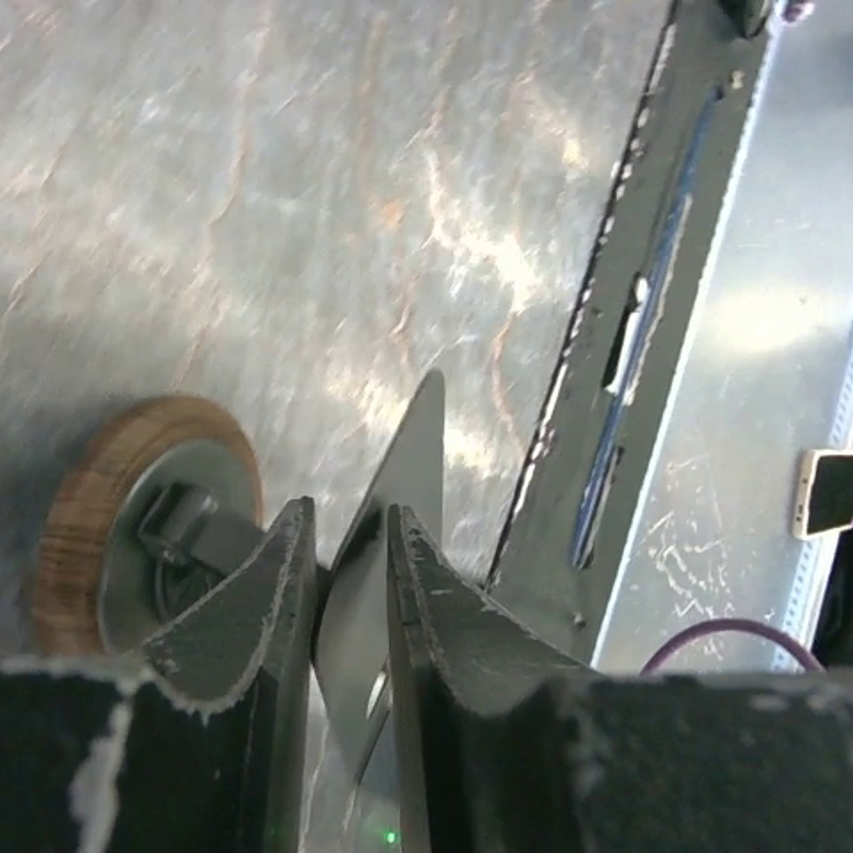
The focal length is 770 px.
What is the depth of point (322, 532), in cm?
28.9
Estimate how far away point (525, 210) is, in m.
0.351
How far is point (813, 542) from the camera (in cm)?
71.5
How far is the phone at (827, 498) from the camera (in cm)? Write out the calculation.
Physical size ≈ 7.9 cm
Edges: (824, 534), (833, 449)
Size in pixels = √((833 - 824)² + (534 - 449)²) = 85 px
Distance from the camera = focal length × physical size / size in pixels = 770 × 7.9 / 85 = 71.6 cm
